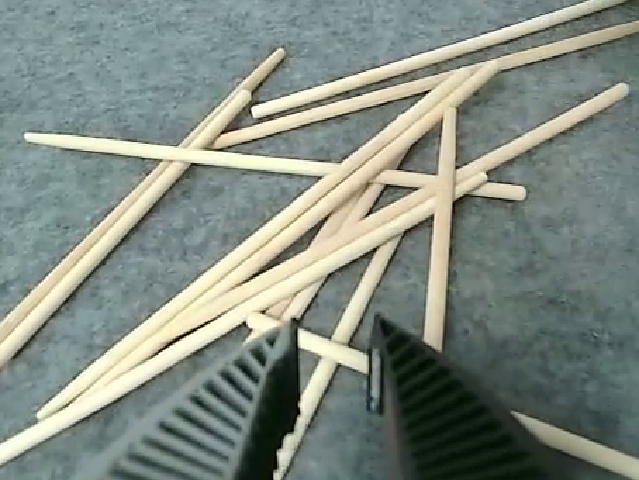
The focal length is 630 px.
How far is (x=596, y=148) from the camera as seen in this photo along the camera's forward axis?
23.8cm

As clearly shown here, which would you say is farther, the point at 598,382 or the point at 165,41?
the point at 165,41

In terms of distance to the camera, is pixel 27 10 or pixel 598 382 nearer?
pixel 598 382

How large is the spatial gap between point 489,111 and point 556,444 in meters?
0.14

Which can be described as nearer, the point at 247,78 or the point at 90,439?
the point at 90,439

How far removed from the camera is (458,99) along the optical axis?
9.99 inches

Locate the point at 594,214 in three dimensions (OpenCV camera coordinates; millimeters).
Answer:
(98, -9, 222)

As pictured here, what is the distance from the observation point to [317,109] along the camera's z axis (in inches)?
10.47

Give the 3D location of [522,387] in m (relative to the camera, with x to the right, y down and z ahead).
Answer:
(0.062, 0.045, 0.191)

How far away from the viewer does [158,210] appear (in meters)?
0.25

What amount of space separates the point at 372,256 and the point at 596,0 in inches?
6.46

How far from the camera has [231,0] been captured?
33.0 centimetres

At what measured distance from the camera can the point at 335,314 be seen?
0.21 m

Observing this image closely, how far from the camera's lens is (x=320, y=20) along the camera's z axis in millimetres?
311

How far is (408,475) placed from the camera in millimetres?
87

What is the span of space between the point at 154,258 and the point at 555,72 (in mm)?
181

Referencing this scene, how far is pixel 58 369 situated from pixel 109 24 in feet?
0.63

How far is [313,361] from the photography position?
0.20 m

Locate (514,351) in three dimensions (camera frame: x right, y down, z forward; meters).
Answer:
(0.061, 0.035, 0.199)

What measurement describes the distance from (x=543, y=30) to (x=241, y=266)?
6.80 inches

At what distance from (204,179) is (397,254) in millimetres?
86
